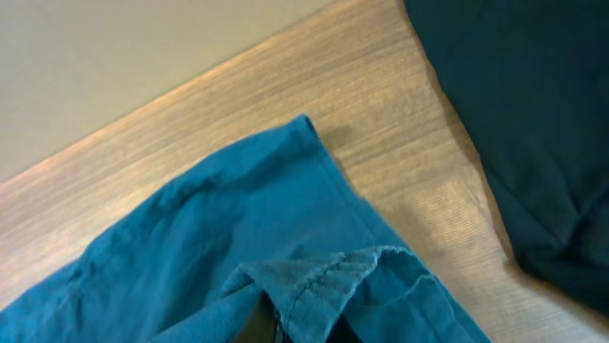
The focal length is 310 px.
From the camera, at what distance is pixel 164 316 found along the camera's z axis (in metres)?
0.269

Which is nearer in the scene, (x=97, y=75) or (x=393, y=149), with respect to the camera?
(x=393, y=149)

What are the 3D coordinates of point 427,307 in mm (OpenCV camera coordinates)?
(86, 93, 210)

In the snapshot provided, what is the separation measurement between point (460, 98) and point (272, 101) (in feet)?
0.635

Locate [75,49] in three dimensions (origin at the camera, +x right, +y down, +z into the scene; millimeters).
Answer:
(-254, -136, 343)

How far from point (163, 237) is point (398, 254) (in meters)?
0.226

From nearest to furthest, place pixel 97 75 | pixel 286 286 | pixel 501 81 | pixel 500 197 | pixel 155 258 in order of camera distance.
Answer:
pixel 286 286
pixel 500 197
pixel 501 81
pixel 155 258
pixel 97 75

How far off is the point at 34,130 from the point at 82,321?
26.7cm

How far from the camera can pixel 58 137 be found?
42.5 cm

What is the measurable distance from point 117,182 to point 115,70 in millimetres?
138

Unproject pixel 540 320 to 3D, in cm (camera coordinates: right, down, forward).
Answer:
(15.1, 9.4, 19.3)

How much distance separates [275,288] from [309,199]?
0.205 meters

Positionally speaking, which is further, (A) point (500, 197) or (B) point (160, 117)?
(B) point (160, 117)

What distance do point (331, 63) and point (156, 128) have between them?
0.237m

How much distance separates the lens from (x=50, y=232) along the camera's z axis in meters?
0.371

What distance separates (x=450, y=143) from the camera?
0.266m

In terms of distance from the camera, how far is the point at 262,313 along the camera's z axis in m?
0.064

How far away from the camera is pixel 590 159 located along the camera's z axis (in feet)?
0.711

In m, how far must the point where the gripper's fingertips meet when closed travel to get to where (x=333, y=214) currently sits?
0.175

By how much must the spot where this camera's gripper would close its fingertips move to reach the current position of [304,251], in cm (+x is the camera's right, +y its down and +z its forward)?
(0.2, 3.2, 16.2)

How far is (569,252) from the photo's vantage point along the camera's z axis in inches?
7.56

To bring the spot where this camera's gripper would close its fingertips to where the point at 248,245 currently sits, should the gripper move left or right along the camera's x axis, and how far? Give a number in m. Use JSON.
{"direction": "left", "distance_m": 0.048}

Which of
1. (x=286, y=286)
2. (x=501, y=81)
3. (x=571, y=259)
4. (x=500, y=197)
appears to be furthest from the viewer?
(x=501, y=81)

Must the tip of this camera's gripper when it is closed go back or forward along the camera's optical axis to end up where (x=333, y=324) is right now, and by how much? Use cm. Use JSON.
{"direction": "back", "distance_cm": 3.4}

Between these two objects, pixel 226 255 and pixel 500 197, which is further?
pixel 226 255

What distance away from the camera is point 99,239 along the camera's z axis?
12.52 inches

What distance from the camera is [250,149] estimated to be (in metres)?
0.305
